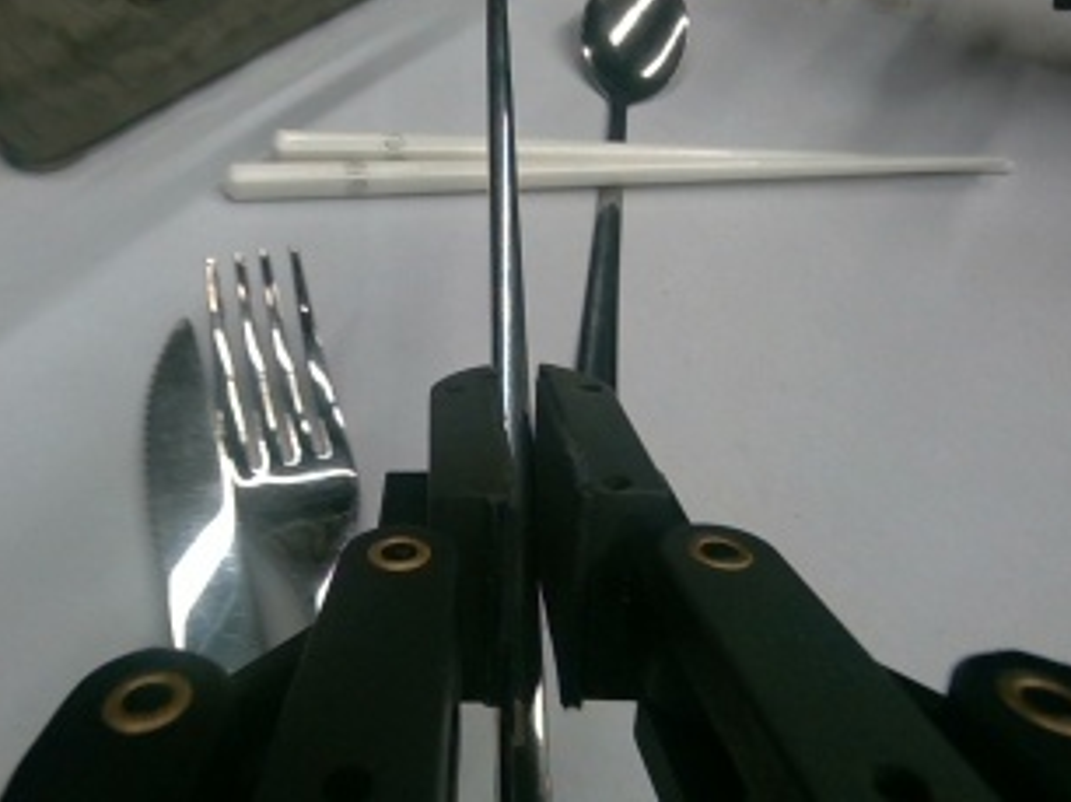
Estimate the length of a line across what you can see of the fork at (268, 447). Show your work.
Real size ~ 2.3 cm
Opposite edges: (226, 455), (343, 435)
Apparent size = sqrt((343 - 226)**2 + (455 - 435)**2) = 119 px
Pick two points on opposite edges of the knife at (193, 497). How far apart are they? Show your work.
Real size ~ 1.5 cm
Opposite edges: (147, 506), (233, 490)
Apparent size = sqrt((233 - 147)**2 + (506 - 490)**2) = 87 px
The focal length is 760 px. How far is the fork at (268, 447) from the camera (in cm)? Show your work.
Depth = focal length * real size / apparent size = 760 * 2.3 / 119 = 14.7 cm
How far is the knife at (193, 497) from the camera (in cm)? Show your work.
Depth = focal length * real size / apparent size = 760 * 1.5 / 87 = 13.1 cm
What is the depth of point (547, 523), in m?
0.088
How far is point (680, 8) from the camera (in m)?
0.244
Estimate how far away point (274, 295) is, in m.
0.176
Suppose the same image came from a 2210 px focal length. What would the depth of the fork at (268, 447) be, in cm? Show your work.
Depth = focal length * real size / apparent size = 2210 * 2.3 / 119 = 42.7 cm
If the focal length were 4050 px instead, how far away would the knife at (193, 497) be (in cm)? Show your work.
Depth = focal length * real size / apparent size = 4050 * 1.5 / 87 = 69.8 cm
